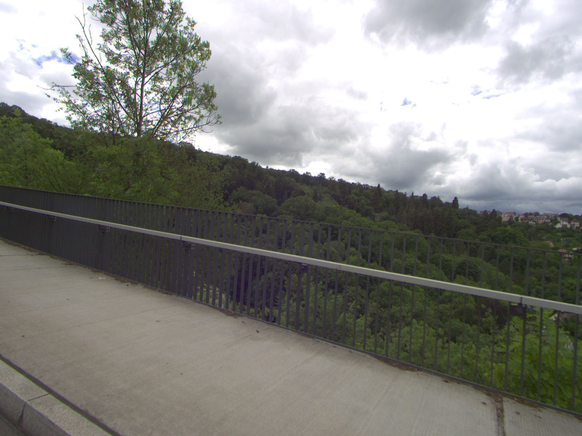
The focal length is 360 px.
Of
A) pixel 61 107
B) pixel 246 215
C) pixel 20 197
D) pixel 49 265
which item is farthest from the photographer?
pixel 61 107

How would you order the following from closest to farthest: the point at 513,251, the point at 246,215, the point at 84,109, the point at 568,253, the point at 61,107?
1. the point at 568,253
2. the point at 513,251
3. the point at 246,215
4. the point at 84,109
5. the point at 61,107

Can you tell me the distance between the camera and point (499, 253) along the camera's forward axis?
3.37m

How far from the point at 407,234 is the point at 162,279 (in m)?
10.9

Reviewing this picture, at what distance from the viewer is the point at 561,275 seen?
3.15 m

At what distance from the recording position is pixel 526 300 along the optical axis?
3.13 meters

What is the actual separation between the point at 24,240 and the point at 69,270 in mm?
2976

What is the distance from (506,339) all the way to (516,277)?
9.96m

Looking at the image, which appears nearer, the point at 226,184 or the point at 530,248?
the point at 530,248

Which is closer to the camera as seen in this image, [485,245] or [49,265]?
[485,245]

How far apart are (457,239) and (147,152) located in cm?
682

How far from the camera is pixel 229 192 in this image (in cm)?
1233

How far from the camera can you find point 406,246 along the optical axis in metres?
3.78

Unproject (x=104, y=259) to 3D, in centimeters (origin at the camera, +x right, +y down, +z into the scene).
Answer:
(-336, 72, 628)

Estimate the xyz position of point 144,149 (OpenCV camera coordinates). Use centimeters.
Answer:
(-337, -152, 815)

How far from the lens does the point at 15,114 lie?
13598 mm

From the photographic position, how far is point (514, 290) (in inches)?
131

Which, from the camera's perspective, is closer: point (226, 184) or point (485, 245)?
point (485, 245)

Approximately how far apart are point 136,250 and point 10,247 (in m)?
4.09

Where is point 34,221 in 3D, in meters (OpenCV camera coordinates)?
(-5.81, 0.07, 7.82)

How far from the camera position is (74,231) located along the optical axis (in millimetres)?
6845

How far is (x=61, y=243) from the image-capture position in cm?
709

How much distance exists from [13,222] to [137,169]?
129 inches
